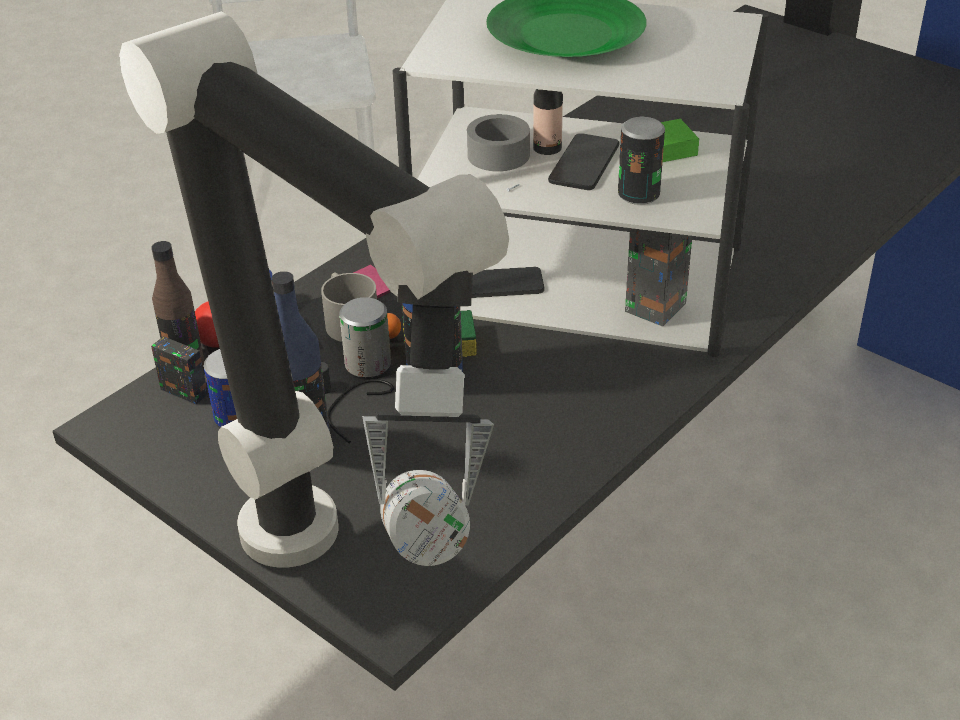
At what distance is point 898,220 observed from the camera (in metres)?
2.43

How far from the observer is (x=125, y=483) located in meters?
1.93

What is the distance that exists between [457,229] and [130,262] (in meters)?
2.65

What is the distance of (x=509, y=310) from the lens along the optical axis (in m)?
2.22

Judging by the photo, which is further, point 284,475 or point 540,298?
point 540,298

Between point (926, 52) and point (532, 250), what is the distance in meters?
1.15

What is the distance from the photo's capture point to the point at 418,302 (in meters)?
1.38

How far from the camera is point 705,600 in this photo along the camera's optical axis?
280.0 centimetres

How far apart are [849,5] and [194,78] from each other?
80.96 inches

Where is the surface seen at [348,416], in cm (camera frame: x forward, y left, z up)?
(203.5, 20.1, -8.7)

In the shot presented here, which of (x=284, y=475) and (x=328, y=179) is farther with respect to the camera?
(x=284, y=475)

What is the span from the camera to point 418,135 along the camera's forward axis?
171.54 inches

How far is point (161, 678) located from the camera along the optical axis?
267.1cm

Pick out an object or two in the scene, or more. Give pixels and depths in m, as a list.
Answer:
- bottle [547, 121]: 2.152 m

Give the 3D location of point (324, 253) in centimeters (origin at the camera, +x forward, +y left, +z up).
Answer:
(383.6, 44.9, 30.7)

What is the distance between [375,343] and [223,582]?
1.03 m

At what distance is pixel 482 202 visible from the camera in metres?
1.38

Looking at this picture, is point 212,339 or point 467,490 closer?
point 467,490
